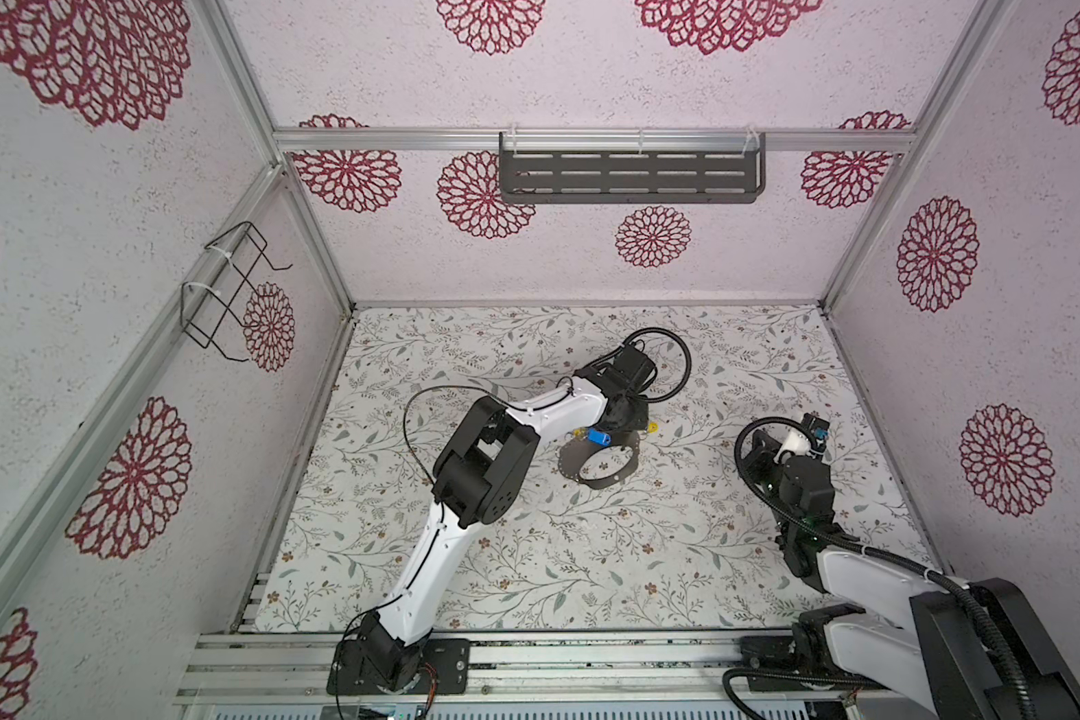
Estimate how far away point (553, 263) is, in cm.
119.4
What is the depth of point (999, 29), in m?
0.792
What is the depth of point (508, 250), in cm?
117.1
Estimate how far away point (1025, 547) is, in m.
0.760
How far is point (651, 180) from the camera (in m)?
0.959
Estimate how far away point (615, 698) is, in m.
0.733
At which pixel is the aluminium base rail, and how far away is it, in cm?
(245, 670), 76.9 cm
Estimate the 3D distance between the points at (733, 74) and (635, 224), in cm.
34.3
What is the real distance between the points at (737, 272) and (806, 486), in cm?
67.2
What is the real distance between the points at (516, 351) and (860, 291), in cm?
80.7
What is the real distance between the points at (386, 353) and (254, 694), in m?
0.641
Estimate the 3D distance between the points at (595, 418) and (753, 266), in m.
0.688
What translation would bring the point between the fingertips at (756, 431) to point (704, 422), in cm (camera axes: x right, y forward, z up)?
-5.5, 13.7, -0.3
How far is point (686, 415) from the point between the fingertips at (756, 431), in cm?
17.2
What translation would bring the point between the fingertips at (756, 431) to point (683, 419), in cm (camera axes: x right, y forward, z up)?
-9.5, 14.4, 0.3
